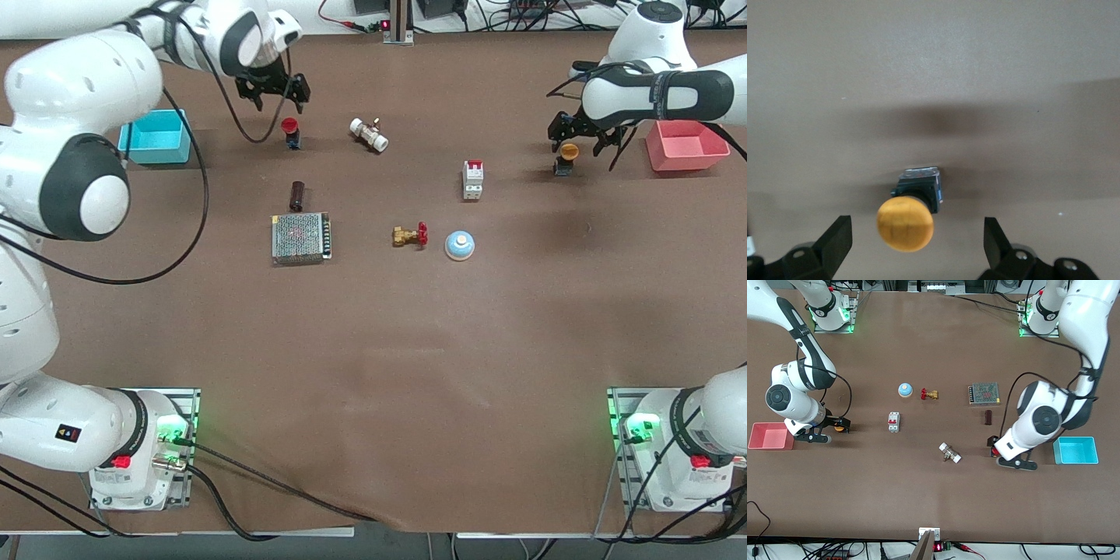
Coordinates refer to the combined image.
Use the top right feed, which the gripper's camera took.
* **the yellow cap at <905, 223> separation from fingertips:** 2.6 centimetres
